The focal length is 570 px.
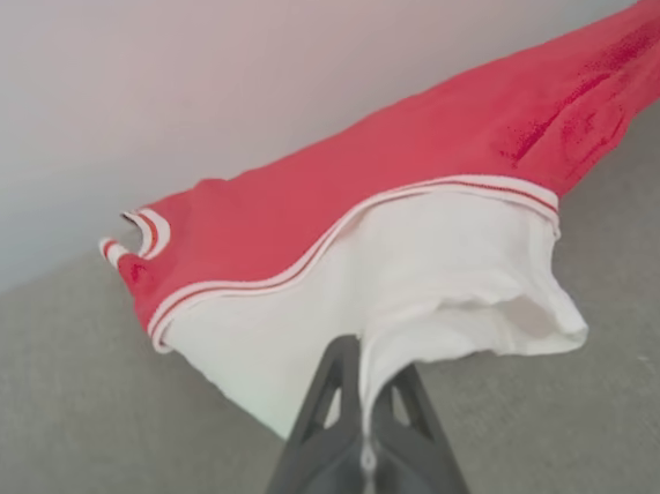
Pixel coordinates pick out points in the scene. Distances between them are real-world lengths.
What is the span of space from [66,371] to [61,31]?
213mm

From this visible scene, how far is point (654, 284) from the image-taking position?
0.253 meters

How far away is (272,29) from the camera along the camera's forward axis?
40.9cm

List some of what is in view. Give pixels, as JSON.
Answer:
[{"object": "garment", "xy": [471, 128]}]

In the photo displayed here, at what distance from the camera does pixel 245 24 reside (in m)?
0.401

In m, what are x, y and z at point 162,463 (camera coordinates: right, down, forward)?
(-0.077, 0.100, 0.265)

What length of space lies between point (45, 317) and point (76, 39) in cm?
17.9

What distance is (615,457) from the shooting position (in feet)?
0.708

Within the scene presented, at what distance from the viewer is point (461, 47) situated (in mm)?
471

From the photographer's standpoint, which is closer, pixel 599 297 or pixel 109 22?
pixel 599 297

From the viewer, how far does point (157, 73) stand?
40.9cm

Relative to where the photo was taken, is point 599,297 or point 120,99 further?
point 120,99

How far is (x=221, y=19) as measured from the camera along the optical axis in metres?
0.393

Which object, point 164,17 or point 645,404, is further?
point 164,17

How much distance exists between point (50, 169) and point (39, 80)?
3.00 inches

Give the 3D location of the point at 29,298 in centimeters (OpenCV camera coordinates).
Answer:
(-18.1, 3.1, 35.3)

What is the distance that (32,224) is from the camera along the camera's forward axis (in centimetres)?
47.7

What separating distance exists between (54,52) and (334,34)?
190 millimetres
